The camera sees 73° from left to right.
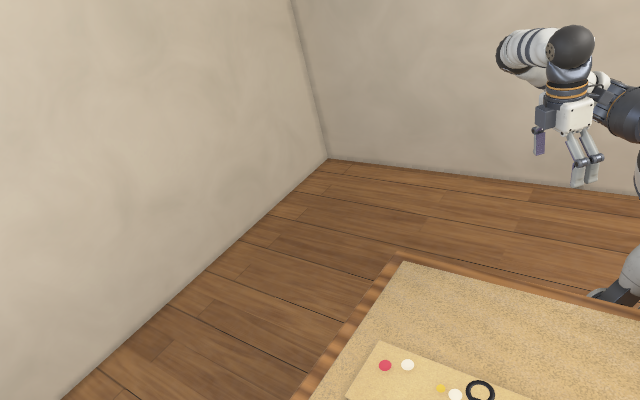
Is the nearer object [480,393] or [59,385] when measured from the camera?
[480,393]

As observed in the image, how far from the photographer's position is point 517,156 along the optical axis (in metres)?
2.433

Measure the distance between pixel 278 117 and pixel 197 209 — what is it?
0.814 m

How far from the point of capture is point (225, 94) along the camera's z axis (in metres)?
2.404

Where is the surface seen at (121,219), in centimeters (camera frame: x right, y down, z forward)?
(-92.3, 9.1, 202.5)

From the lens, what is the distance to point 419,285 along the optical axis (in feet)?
3.270

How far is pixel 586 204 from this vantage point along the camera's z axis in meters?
2.226

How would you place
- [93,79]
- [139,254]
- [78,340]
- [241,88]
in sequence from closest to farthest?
[93,79]
[78,340]
[139,254]
[241,88]

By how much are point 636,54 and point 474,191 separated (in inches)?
38.98

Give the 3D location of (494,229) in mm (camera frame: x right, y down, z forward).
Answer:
(891, 151, 2222)

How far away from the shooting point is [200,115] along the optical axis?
2.291 metres

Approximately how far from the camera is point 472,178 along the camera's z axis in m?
2.645

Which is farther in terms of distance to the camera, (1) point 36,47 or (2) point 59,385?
(2) point 59,385

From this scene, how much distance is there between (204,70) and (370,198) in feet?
3.987

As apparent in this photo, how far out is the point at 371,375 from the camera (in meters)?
0.827

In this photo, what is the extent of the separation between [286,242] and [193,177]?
2.089 ft

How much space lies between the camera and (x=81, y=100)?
1.800 metres

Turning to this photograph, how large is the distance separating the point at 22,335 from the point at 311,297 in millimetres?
1214

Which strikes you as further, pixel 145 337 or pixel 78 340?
pixel 145 337

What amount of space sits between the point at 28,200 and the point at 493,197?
2240 millimetres

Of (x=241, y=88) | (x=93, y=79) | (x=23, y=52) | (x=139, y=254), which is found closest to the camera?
(x=23, y=52)

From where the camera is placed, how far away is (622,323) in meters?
0.807

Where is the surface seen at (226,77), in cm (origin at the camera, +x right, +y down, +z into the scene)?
(-51.4, -67.3, 239.1)
